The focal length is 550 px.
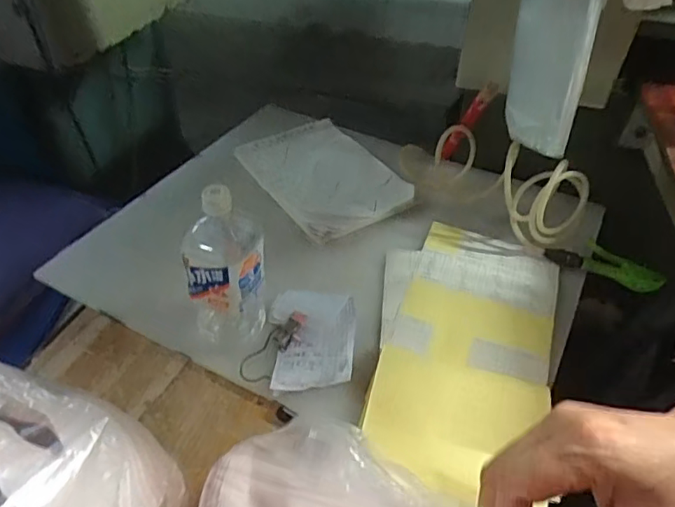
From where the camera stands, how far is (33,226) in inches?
47.62

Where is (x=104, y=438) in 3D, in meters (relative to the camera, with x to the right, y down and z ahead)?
(-0.204, 0.161, 0.482)

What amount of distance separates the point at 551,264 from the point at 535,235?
47 millimetres

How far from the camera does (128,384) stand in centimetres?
65.3

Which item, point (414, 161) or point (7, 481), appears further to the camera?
point (414, 161)

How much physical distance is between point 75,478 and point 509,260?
23.97 inches

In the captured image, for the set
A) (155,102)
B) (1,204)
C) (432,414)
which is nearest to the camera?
(432,414)

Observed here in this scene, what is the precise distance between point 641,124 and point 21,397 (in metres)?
0.89

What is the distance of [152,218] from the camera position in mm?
755

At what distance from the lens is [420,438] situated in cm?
58.0

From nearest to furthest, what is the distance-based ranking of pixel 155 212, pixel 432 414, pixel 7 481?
pixel 7 481, pixel 432 414, pixel 155 212

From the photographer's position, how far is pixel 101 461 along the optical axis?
47.0 centimetres

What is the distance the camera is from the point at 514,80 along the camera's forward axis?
2.464 feet

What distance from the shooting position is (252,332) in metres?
0.69

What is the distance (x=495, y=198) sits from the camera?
915 mm

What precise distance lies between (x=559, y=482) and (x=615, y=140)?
0.79 meters

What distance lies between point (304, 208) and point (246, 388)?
0.30 meters

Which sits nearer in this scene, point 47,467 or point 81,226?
point 47,467

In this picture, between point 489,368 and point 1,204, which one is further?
point 1,204

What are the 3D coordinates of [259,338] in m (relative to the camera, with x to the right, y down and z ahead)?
(-0.097, 0.106, 0.688)

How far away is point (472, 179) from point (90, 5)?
2.486 ft

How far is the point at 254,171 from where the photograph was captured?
937 millimetres

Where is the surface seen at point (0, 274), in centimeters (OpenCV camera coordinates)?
(-71.3, 4.5, 116.5)
